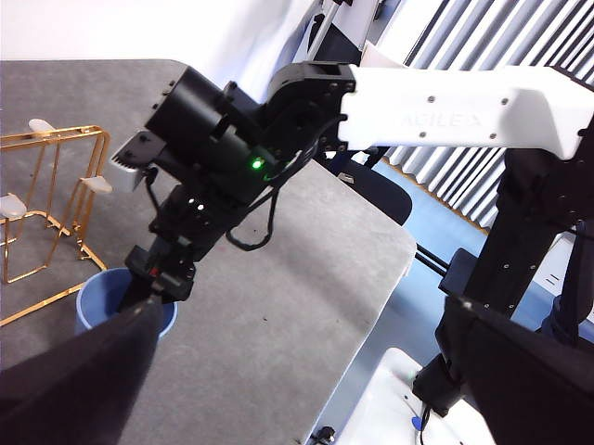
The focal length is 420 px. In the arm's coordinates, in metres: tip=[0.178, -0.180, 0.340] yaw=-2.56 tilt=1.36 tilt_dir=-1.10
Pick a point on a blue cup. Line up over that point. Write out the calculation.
Blue cup: pixel (99, 296)
Spot straight below the gripper: below the picture
Offset right in the picture ≈ -0.095 m
Offset up in the picture ≈ 0.193 m
Picture right, in the arm's axes = (cos(yaw), sin(yaw)) = (cos(-2.56), sin(-2.56)) = (-0.836, -0.549)
Picture up, in the arm's axes = (-sin(yaw), cos(yaw)) = (0.549, -0.836)
Move = offset right × picture right + offset up × picture up = -0.095 × (-0.836, -0.549) + 0.193 × (0.549, -0.836) = (0.185, -0.109) m
Goal = tip + move = (0.178, -0.180) + (0.185, -0.109) = (0.363, -0.289) m
Distance to move = √(0.185² + (-0.109)²) = 0.215 m
Lined up to begin with (within 0.02 m)? 0.215 ≥ 0.02, so no
